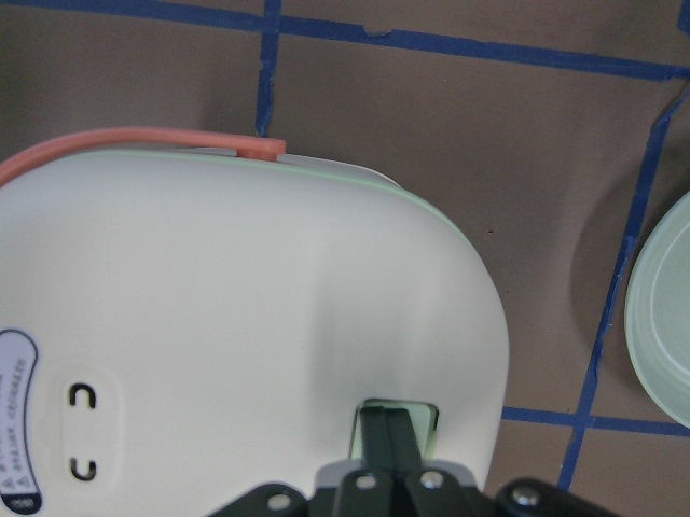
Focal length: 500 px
estimated depth of the spot at pixel (371, 84)	0.30 m.
the spot at pixel (230, 324) distance to camera	0.14 m.
camera-to-spot at pixel (129, 207) distance	0.14 m.
depth reading for the spot at pixel (671, 302)	0.32 m.
line length the spot at pixel (671, 302) to the spot at pixel (230, 324)	0.30 m.
